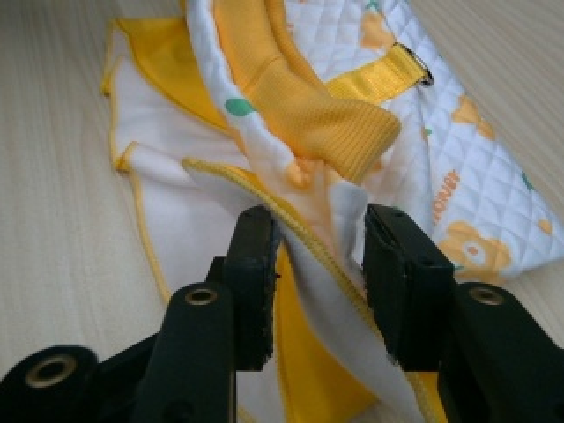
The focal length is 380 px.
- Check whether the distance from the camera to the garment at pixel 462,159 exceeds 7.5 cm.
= Yes
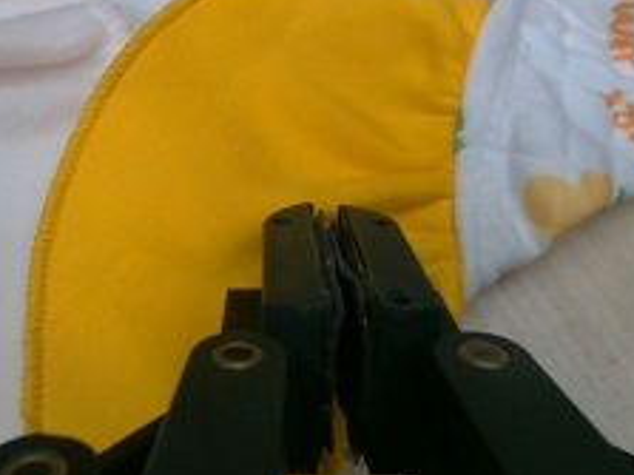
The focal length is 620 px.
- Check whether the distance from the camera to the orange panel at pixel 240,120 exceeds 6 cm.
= Yes
